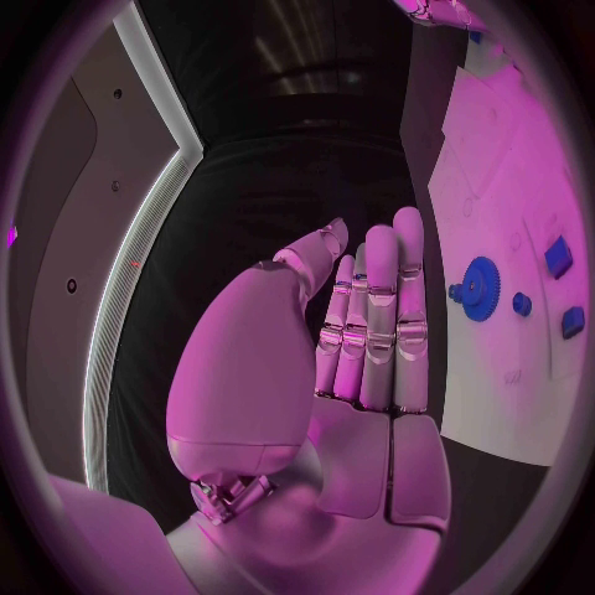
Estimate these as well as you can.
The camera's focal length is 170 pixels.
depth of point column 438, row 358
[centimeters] Roughly 21.5 cm.
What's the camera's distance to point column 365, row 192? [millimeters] I'd estimate 755 mm.
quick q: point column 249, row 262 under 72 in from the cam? Yep
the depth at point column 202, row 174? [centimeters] Roughly 126.8 cm from the viewpoint.
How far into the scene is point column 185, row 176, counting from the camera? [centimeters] The camera is 133.7 cm from point column 185, row 176.
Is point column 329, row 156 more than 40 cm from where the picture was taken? Yep
